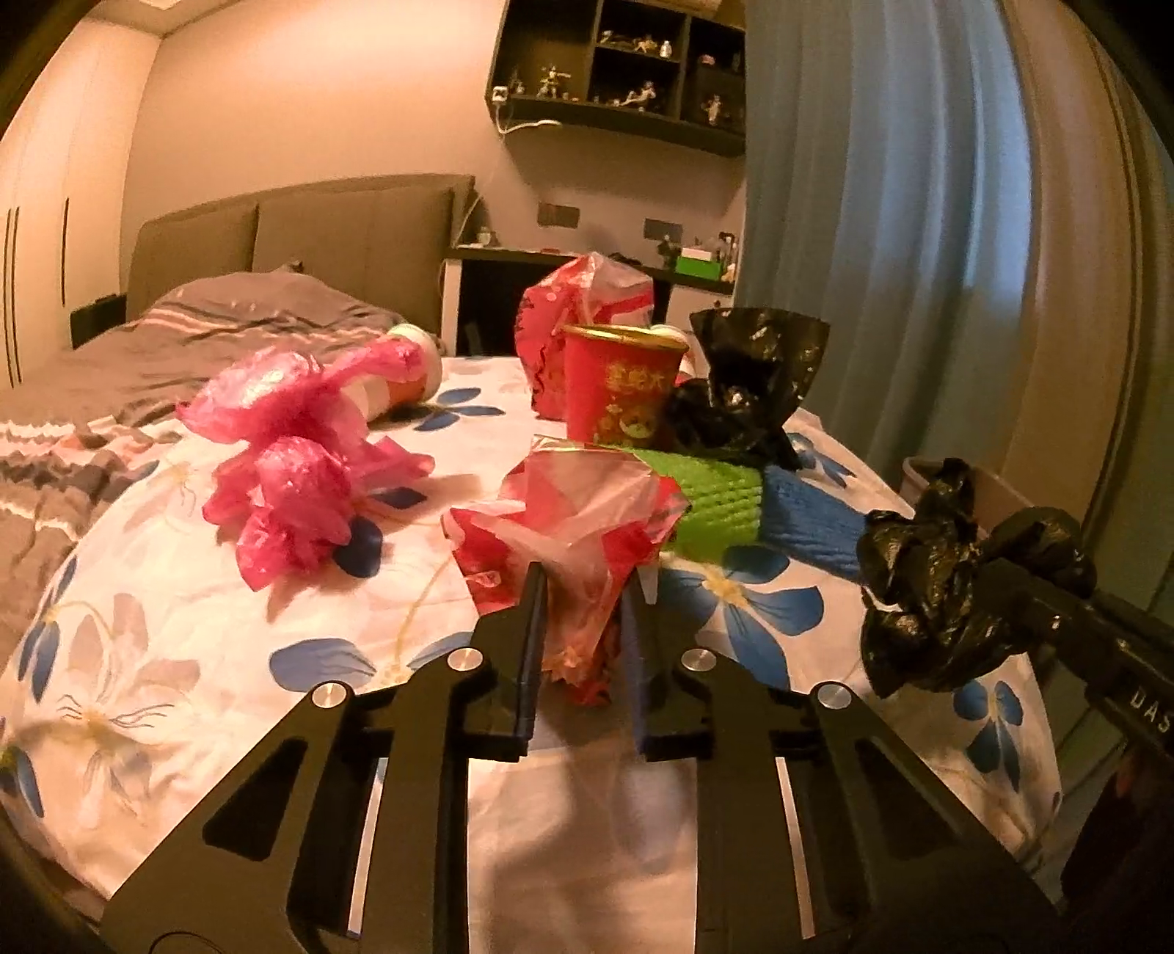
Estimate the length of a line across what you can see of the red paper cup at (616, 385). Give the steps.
Real span ≈ 6.1 cm
Edges: (565, 381), (671, 390)
Apparent span = √((671 - 565)² + (390 - 381)²) = 106 px
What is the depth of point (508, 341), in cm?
161.8
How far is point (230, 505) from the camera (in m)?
0.175
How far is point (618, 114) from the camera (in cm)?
128.6
